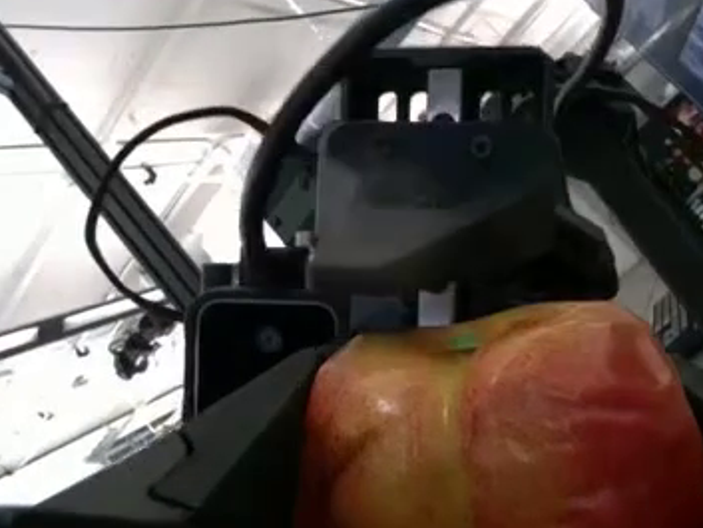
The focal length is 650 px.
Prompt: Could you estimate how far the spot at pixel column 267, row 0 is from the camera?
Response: 136.3 inches

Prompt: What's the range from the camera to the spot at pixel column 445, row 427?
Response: 3.1 inches

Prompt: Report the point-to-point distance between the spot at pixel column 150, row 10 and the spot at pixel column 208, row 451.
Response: 127.9 inches

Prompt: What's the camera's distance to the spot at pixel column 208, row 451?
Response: 2.8 inches

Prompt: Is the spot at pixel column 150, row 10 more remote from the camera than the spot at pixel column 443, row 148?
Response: Yes

